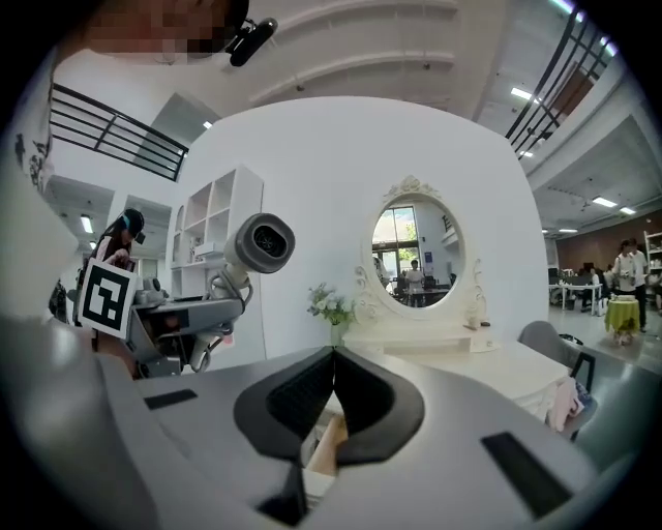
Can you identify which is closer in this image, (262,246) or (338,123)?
(262,246)

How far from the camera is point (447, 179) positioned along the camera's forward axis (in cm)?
64.8

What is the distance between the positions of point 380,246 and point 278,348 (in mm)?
871

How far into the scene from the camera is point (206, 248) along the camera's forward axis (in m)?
0.745

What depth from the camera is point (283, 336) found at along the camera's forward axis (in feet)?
2.971

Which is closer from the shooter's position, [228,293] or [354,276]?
[228,293]

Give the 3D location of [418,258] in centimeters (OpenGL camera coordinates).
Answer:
(41.7, 4.4, -71.0)

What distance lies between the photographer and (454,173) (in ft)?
2.088

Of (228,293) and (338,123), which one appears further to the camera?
(338,123)

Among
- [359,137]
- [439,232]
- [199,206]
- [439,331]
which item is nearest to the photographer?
[439,331]

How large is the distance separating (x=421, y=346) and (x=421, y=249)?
1.511 ft

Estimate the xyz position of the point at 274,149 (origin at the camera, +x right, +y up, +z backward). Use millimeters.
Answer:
(-462, 931, -1025)

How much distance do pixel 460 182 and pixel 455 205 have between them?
15.2cm

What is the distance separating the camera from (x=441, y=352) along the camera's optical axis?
0.563m

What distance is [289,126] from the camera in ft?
3.313

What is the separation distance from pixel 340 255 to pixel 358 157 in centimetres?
59.3

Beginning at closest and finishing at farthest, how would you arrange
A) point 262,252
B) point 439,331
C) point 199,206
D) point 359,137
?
point 262,252 → point 439,331 → point 359,137 → point 199,206

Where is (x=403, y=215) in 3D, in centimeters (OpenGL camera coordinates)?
(35.9, 26.1, -73.4)

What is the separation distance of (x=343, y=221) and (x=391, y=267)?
1.132ft

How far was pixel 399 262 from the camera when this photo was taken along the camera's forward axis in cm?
73.2

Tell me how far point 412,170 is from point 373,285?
2.123 ft

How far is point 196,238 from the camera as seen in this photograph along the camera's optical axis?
1.066 metres

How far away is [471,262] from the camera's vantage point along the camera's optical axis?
586 millimetres
